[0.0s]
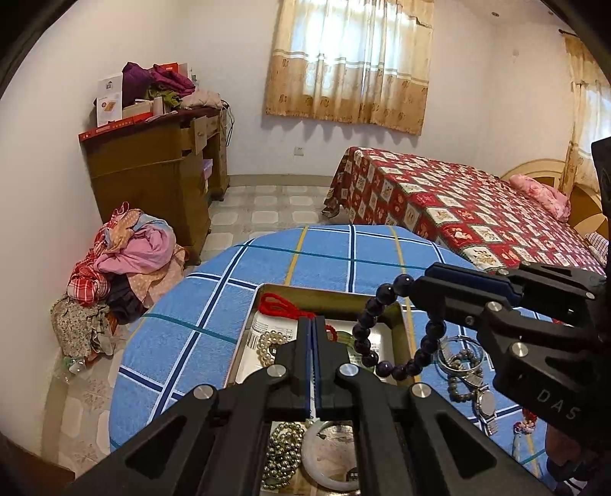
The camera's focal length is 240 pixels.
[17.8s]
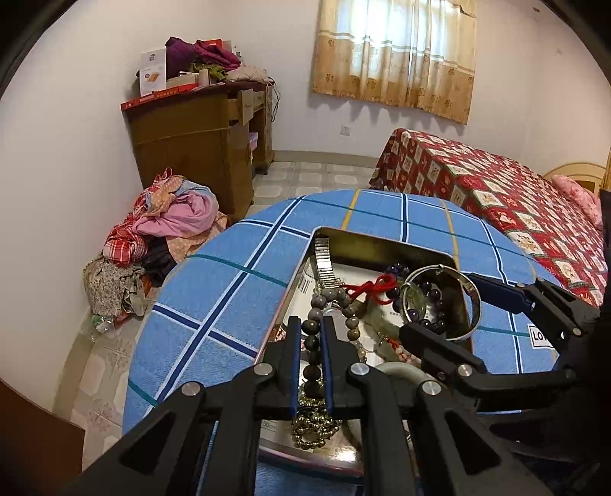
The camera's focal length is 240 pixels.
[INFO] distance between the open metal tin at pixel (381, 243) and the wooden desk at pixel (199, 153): 104 cm.
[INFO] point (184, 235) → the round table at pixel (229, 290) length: 85 cm.
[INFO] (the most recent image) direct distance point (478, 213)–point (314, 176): 153 cm.
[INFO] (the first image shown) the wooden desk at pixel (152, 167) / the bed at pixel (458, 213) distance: 120 cm.
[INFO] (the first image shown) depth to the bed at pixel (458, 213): 57 cm.
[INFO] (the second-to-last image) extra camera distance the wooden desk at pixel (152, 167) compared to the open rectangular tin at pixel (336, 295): 59 cm.
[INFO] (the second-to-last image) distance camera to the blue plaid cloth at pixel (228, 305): 25 cm.
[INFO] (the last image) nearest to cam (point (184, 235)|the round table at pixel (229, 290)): The round table at pixel (229, 290).
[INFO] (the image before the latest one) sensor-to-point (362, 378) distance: 7 cm.
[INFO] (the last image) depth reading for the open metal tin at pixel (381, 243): 22 cm.
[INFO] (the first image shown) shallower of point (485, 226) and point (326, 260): Point (326, 260).
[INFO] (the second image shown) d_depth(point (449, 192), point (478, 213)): 15 cm.
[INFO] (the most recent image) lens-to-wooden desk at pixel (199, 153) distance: 93 cm.
